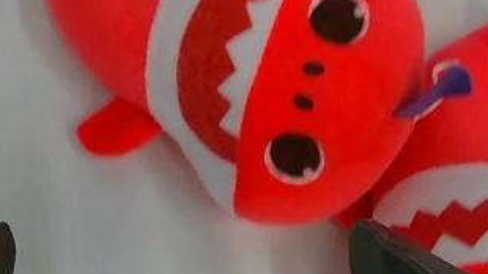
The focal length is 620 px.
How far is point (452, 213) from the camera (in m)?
0.25
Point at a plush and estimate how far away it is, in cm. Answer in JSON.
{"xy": [273, 54], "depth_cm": 23.9}
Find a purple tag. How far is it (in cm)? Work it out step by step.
Pixel: (455, 82)
Edge pixels: (415, 117), (468, 73)
Size in pixels = √((468 - 415)² + (117 - 73)²) = 69 px
Actual size ≈ 2.6 cm
Depth = focal length × actual size / size in pixels = 620 × 2.6 / 69 = 23.4 cm
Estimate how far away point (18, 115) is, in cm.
31.5
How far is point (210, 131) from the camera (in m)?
0.26
